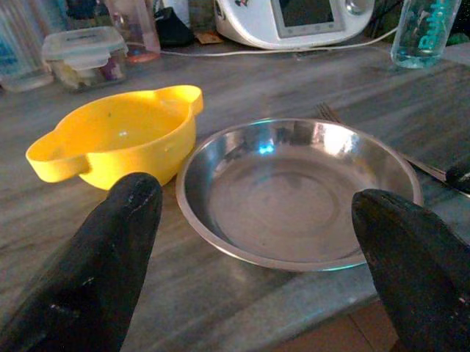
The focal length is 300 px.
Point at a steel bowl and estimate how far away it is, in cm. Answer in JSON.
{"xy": [266, 188], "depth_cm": 23.6}
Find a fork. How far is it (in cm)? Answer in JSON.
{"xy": [456, 177], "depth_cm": 21.9}
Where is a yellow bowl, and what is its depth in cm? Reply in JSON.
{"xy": [120, 135], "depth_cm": 27.1}
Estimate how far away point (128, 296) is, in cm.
7.3
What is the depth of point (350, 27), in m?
0.50
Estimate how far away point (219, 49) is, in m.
0.56
